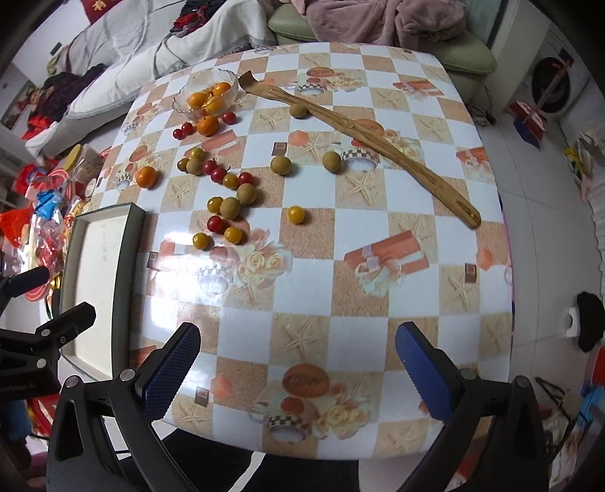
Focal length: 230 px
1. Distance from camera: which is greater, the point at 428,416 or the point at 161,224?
The point at 161,224.
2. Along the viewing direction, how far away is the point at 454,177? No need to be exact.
0.27m.
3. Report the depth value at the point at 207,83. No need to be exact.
0.34m.
